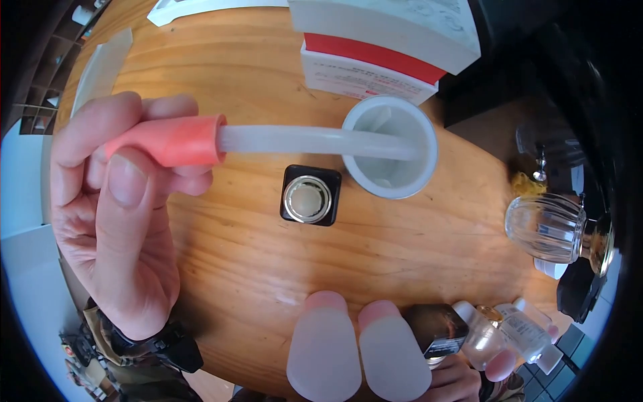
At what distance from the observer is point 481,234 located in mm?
128

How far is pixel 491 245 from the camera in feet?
0.421

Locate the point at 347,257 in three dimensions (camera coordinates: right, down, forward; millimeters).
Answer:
(23, 39, 136)

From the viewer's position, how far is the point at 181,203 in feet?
0.447

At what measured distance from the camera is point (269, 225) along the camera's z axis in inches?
5.37

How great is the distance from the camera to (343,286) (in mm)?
139

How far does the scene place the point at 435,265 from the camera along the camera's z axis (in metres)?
0.133

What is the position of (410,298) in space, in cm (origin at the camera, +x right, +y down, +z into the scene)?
(7.7, 7.7, 13.7)

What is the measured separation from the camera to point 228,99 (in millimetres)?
129

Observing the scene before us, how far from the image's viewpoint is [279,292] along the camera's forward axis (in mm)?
141

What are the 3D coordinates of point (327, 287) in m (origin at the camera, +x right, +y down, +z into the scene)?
(0.010, 0.063, 0.140)

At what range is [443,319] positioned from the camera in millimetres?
109
